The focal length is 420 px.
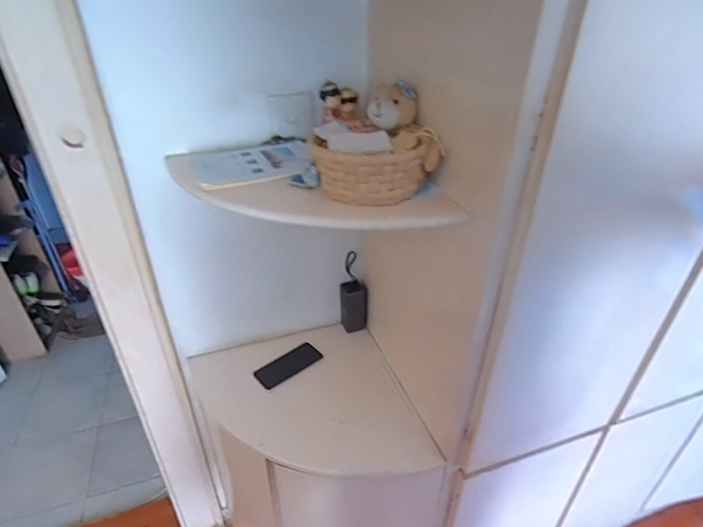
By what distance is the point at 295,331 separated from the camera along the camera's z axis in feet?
3.570

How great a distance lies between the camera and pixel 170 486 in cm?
119.4

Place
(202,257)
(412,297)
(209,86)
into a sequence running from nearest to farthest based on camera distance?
(209,86), (202,257), (412,297)

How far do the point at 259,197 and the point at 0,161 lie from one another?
1.729m

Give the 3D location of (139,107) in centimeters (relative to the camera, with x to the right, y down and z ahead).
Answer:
(-38.5, -28.3, 76.9)

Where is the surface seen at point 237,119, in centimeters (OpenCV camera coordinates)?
(-21.9, -27.6, 81.5)

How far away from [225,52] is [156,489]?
1403 millimetres

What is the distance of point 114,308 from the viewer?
0.879 m

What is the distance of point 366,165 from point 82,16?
51.3cm

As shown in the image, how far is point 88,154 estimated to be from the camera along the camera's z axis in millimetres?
715

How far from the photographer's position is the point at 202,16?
27.35 inches

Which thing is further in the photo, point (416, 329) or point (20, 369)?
point (20, 369)

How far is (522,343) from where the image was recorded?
69.7 cm

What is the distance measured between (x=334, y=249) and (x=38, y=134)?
0.584m

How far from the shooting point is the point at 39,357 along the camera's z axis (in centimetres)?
192.5

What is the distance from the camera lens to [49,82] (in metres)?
0.646

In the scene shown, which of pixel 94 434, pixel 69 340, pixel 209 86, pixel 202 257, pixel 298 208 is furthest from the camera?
pixel 69 340

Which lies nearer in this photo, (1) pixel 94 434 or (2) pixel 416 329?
(2) pixel 416 329

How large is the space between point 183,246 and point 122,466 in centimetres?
108.5

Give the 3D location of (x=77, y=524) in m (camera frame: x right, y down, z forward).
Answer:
(-0.889, 0.848, 1.376)

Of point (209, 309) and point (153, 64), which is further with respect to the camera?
point (209, 309)

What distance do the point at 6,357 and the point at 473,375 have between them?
2.039 meters

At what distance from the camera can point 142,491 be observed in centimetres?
143.8
